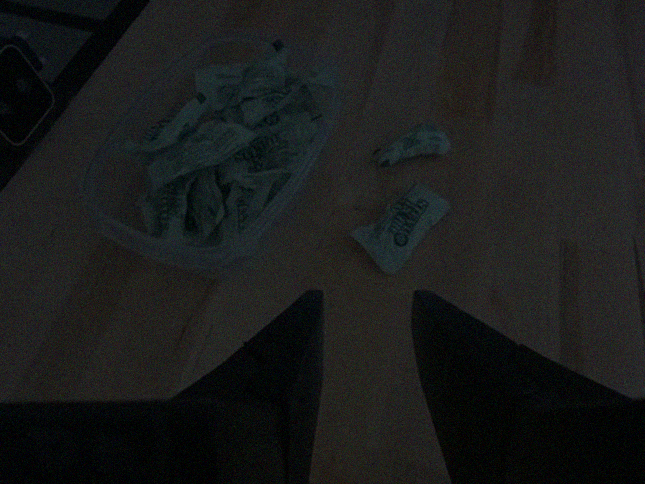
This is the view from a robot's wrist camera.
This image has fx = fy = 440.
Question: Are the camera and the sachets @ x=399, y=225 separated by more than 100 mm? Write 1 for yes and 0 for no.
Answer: 1

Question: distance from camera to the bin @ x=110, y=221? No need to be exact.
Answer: roughly 231 mm

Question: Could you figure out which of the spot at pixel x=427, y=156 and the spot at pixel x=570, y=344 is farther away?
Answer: the spot at pixel x=427, y=156

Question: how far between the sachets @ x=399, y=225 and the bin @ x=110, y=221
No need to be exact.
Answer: roughly 153 mm

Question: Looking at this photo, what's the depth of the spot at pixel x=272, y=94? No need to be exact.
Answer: roughly 242 mm

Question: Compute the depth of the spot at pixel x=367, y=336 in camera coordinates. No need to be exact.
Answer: roughly 217 mm

